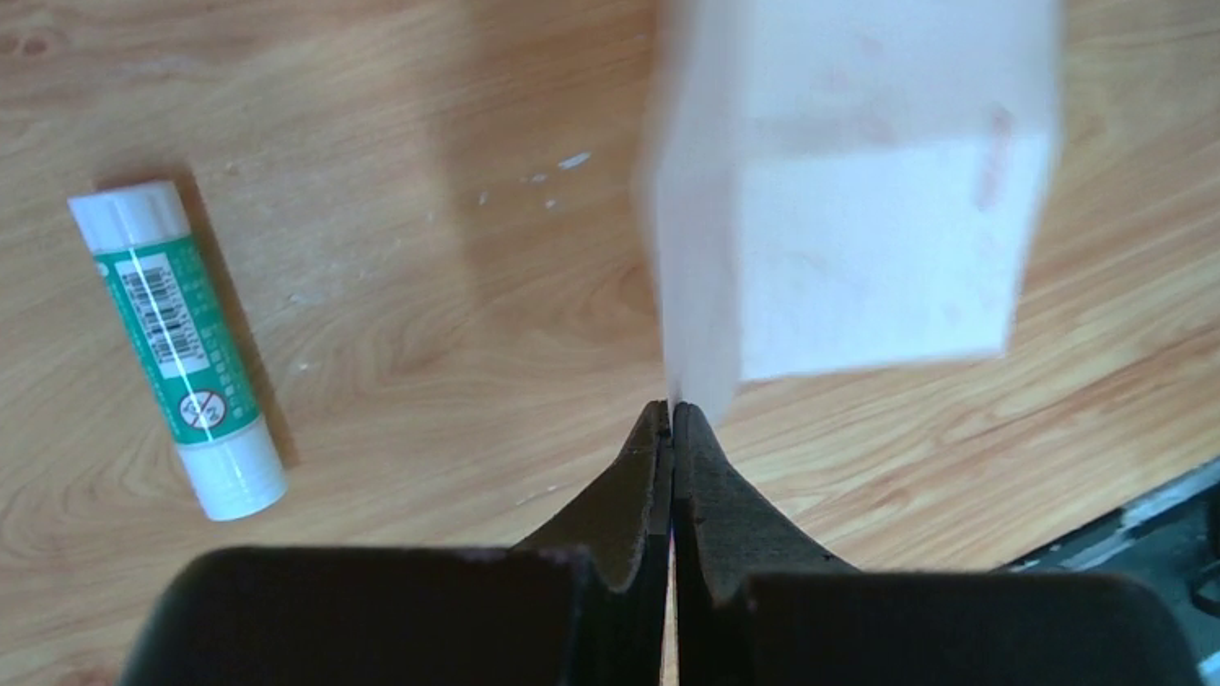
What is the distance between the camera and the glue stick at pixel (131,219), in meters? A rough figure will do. 0.15
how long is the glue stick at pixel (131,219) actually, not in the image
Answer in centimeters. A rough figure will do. 8
